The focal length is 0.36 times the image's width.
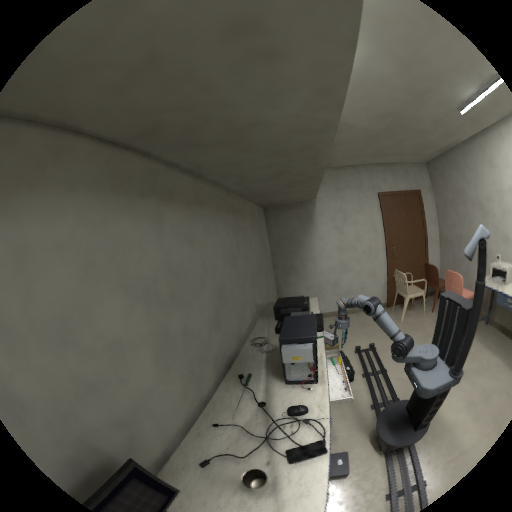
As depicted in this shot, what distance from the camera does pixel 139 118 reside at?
0.429m

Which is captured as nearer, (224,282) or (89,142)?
(89,142)

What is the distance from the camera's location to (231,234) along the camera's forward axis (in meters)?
1.630

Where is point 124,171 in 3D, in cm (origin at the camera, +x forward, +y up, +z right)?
(57.0, 35.4, -55.1)

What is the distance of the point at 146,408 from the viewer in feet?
1.508

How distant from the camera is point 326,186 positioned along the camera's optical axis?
9.167ft

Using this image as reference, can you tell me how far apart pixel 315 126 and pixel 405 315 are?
3.154 m

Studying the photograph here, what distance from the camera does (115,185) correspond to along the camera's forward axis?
53.2cm

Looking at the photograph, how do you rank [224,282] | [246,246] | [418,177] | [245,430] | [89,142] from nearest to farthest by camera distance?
1. [89,142]
2. [245,430]
3. [224,282]
4. [246,246]
5. [418,177]

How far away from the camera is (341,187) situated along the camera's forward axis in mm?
2727

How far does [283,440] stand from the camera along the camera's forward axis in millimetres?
494

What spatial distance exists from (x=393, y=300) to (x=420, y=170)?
8.424 ft

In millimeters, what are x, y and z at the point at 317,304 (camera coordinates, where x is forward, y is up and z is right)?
(1980, -559, 709)

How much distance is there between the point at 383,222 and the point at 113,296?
3.470 metres

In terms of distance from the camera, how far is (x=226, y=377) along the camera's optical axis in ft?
3.324

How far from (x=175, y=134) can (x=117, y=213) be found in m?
0.409

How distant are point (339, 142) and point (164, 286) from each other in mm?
2363

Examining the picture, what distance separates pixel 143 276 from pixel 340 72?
1.060 meters

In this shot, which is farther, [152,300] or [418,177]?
[418,177]

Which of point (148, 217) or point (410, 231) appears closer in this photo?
point (148, 217)

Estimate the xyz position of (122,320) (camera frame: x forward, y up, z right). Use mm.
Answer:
(511, -233, -483)

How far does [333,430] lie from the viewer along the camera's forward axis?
91.9 cm

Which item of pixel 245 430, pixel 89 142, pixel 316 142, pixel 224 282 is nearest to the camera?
pixel 89 142
